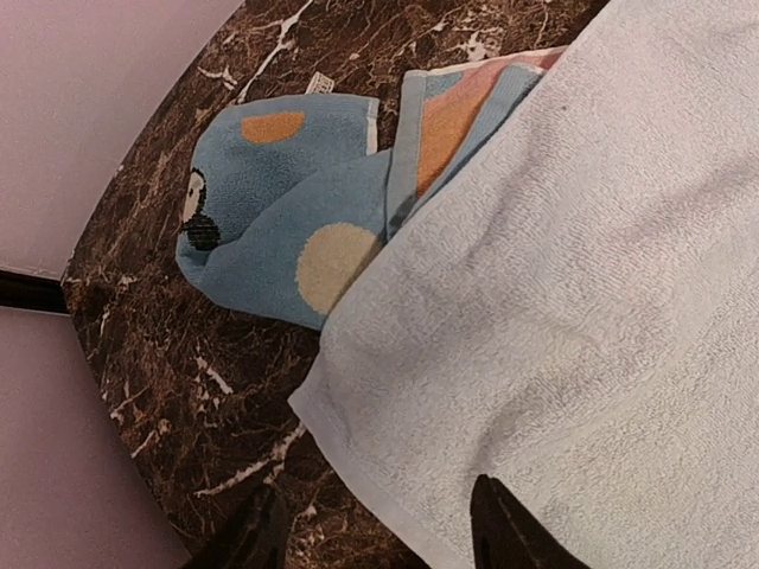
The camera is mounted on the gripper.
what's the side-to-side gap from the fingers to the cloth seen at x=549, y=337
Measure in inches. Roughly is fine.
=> 3 in right.
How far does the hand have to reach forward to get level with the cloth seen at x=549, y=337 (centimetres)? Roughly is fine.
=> Around 8 cm.
